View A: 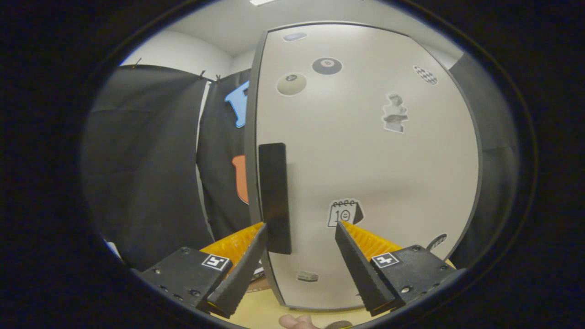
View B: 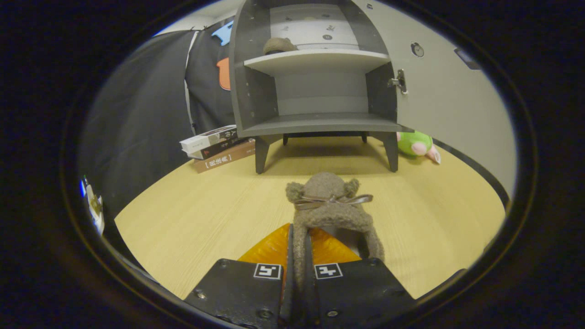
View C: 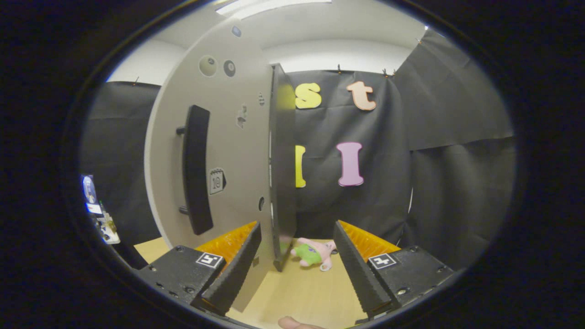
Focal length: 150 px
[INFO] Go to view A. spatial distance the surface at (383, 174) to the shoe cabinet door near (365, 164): 29 millimeters
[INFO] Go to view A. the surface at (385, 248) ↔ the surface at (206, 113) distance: 1221 millimeters
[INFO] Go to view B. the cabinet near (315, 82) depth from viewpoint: 439 millimeters
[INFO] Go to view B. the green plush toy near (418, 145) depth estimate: 306 millimeters
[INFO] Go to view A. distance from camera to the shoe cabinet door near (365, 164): 174 millimeters
